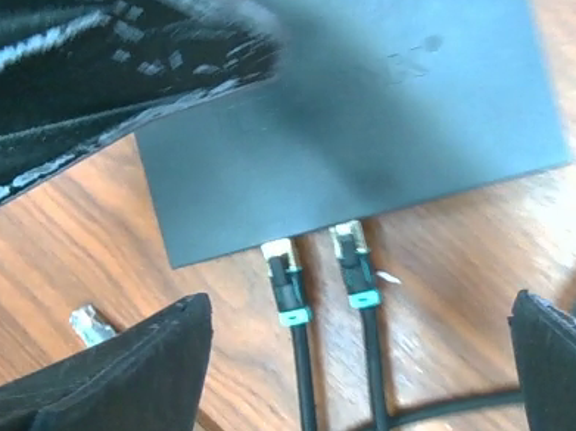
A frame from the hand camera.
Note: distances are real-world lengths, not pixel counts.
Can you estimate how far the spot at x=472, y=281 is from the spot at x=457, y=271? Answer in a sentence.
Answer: distance from the spot at x=457, y=271 to the spot at x=472, y=281 is roughly 0.7 centimeters
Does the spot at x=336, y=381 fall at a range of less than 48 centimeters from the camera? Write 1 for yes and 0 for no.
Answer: 1
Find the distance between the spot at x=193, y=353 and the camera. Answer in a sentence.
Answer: The distance between the lens and the spot at x=193, y=353 is 13.7 centimeters.
